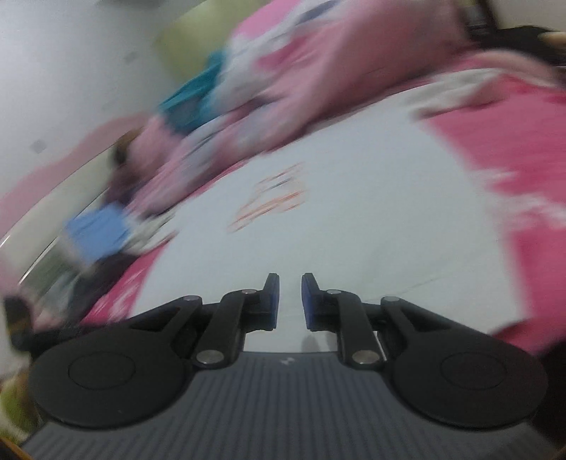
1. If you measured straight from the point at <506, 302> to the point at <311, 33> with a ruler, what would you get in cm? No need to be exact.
Roughly 82 cm.
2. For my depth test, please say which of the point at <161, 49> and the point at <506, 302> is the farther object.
The point at <161, 49>.
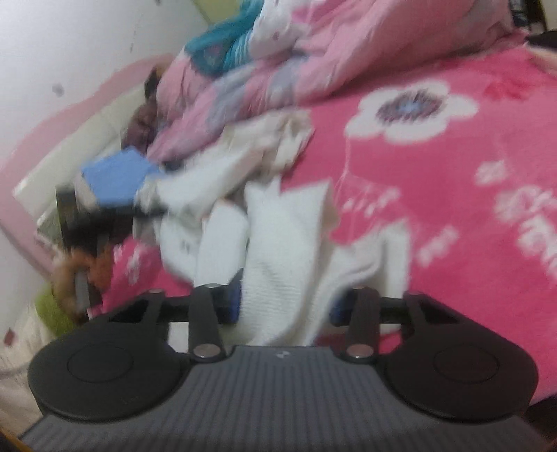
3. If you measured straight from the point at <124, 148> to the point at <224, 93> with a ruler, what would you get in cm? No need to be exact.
Roughly 63 cm.
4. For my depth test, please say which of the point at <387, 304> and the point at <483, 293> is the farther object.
The point at <483, 293>.
